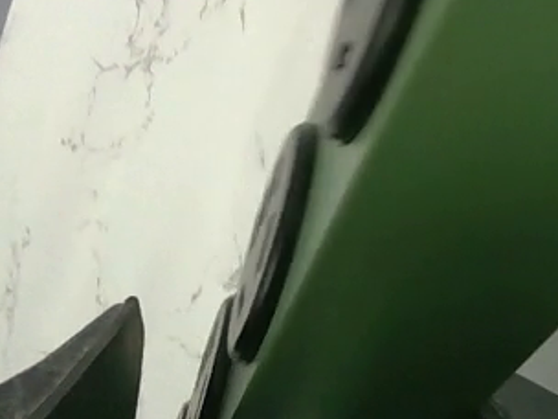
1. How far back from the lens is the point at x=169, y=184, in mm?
253
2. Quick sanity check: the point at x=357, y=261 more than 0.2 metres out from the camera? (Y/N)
N
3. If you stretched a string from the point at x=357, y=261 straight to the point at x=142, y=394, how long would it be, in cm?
20.8
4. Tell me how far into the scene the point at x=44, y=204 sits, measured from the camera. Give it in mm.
323
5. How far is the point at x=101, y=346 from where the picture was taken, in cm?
11.7
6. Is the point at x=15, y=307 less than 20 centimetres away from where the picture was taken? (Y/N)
N
